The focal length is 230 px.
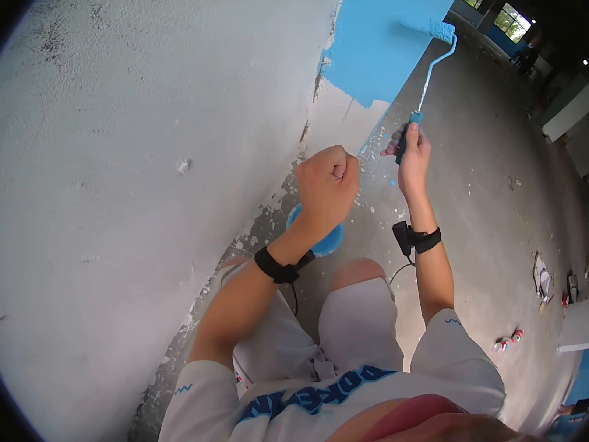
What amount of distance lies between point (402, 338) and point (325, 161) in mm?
822

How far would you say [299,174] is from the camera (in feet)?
0.888

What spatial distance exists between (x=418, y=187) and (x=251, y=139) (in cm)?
33.1

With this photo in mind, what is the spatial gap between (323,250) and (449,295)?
1.294 ft

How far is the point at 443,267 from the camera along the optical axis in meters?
0.350

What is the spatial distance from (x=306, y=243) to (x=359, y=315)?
14.5cm

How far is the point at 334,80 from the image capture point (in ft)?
1.657

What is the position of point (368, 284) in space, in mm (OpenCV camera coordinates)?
(110, 96, 316)

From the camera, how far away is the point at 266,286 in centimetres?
30.0

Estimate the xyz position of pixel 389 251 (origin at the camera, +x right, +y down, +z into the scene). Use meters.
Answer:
(0.373, 0.124, 0.829)

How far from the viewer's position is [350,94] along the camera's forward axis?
51.5 centimetres

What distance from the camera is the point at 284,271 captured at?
29.7cm

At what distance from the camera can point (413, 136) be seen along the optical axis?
0.331m

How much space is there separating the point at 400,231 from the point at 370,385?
296mm

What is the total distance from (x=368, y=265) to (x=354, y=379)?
194 mm

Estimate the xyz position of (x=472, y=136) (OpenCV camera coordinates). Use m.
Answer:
(1.310, -0.620, 1.191)

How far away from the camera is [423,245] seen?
1.220 ft

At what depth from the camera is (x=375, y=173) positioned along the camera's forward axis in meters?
0.928
